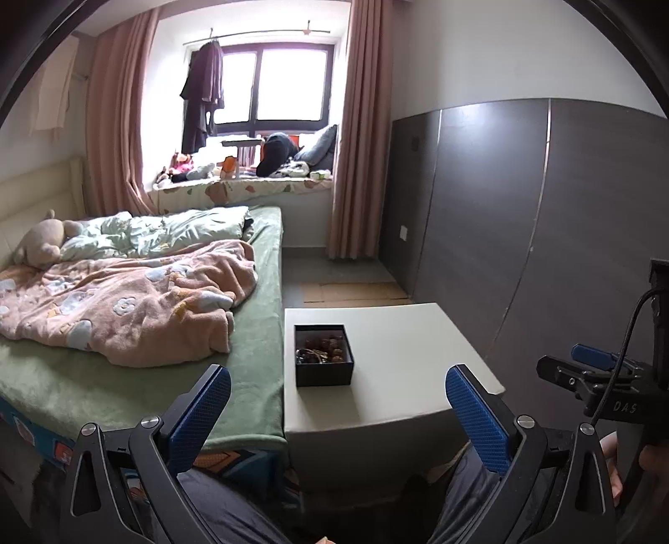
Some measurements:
Is the jewelry box at [324, 355] or is the spot at pixel [279, 286] the farther one from the camera?
the spot at pixel [279, 286]
Judging from the image, how far is the spot at pixel [241, 253] from the jewelry box at [324, 355]? A rough figure will do. Say it as you would aloud.
twenty-one inches
How much distance separates the camera from the spot at pixel [126, 248]? A rough figure will do. Say it as you would aloud.
thirty-four inches
Judge whether the spot at pixel [328, 501] lies more than 10 inches away from the camera. Reply YES or NO.
YES
The spot at pixel [433, 279] is less than 100 inches from camera, true? Reply YES or NO.
YES
Tell me how far into the scene the spot at pixel [353, 93] sits, measured from the camera. A rough figure will do. Say it as you would aloud.
fifty-six inches
Quick one: depth of the spot at pixel [403, 386]? A rough figure will do. Say it as you would aloud.
eighteen inches
